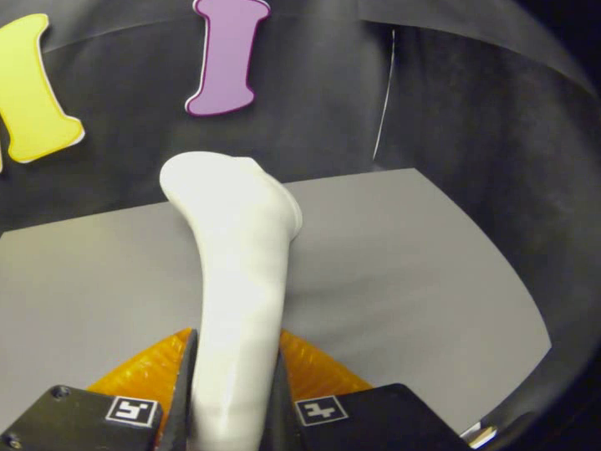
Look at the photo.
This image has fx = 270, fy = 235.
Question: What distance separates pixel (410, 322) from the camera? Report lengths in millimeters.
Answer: From where the picture was taken, pixel (410, 322) is about 150 mm away.

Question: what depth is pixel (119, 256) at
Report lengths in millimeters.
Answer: The distance between the lens and pixel (119, 256) is 177 mm.

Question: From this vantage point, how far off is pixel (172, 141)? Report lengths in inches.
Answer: The camera is separated from pixel (172, 141) by 17.7 in.

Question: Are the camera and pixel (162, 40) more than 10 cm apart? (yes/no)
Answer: Yes.

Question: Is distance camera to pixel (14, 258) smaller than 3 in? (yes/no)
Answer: No.

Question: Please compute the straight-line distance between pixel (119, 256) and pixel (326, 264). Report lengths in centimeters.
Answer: The real-world distance between pixel (119, 256) and pixel (326, 264) is approximately 15.9 cm.

